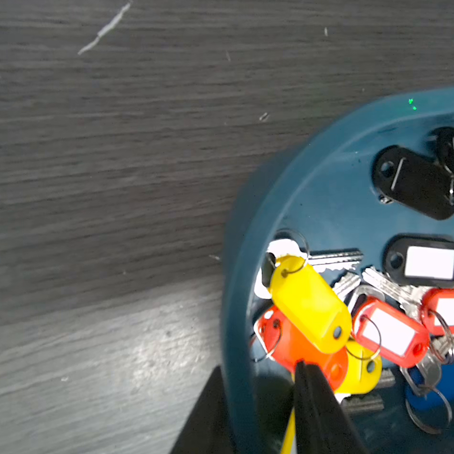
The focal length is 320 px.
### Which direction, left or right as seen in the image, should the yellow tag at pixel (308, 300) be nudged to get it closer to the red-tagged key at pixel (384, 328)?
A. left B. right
B

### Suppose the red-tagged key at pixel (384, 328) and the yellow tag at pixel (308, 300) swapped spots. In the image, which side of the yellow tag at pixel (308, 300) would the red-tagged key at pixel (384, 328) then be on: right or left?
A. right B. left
B

